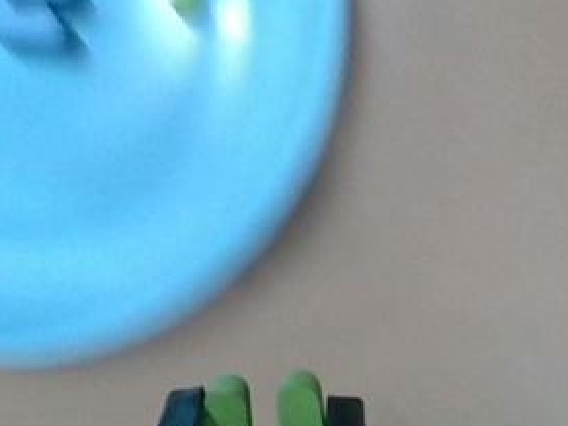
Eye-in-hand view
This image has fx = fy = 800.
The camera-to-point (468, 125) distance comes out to 238mm.
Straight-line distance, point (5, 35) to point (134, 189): 61mm.
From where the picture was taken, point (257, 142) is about 232mm away.
